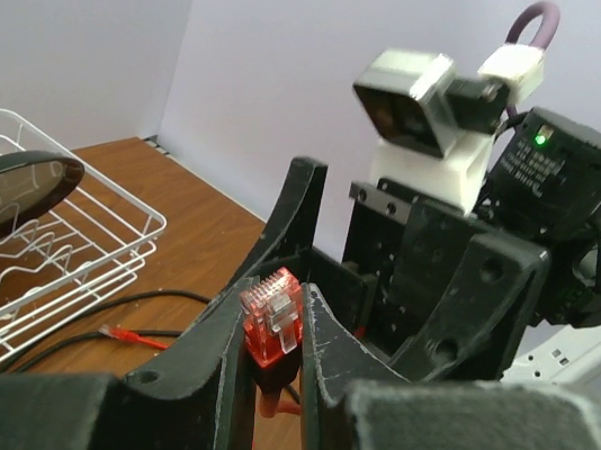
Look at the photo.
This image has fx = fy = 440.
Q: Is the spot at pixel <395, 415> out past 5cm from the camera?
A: No.
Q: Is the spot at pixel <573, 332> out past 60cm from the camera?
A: No.
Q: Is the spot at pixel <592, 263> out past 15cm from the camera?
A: Yes.
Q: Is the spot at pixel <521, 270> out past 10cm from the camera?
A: Yes.
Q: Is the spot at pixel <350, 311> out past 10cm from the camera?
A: Yes.
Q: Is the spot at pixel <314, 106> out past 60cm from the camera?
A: Yes.
